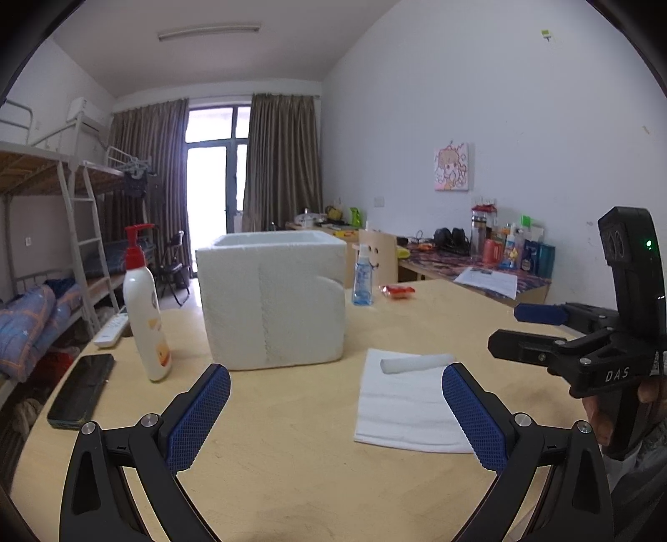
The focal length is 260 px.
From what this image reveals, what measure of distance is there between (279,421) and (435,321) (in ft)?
1.153

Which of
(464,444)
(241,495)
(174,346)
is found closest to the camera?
(241,495)

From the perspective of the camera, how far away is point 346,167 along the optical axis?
9.056 ft

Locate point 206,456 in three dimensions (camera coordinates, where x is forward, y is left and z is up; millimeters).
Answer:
(176, 118, -151)

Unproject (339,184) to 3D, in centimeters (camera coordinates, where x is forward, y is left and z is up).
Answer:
(300.9, -4.6, 131.5)

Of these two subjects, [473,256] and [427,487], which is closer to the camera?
[427,487]

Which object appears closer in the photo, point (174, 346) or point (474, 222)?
point (174, 346)

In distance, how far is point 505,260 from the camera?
988 millimetres

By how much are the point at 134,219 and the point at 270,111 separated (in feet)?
8.248

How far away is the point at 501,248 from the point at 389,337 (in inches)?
38.32

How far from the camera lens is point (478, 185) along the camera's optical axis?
1.185 m

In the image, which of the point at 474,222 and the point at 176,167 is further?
the point at 176,167

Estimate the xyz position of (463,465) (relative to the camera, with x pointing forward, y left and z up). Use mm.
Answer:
(168, -114, -157)

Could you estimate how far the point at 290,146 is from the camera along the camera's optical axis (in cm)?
326.7

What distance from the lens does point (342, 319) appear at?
0.325 metres

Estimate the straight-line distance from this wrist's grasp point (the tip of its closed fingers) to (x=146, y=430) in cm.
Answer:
9.6

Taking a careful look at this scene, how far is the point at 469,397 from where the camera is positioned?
0.083 metres

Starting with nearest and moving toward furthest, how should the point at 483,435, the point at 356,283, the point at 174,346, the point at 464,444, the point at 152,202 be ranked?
the point at 483,435, the point at 464,444, the point at 174,346, the point at 356,283, the point at 152,202

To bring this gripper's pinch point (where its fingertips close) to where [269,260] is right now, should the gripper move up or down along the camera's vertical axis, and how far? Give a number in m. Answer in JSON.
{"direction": "up", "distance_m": 0.068}

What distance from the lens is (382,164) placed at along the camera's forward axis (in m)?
2.049

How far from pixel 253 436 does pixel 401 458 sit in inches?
5.51

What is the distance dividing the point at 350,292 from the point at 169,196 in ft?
11.408

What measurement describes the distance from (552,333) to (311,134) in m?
3.878

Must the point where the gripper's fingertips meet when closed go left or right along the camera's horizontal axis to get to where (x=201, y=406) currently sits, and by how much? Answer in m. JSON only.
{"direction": "left", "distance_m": 0.050}

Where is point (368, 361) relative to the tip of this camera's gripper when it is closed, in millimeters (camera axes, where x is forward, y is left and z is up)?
(212, -46, -63)

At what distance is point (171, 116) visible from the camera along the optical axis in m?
2.459

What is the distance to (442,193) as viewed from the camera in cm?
146.5
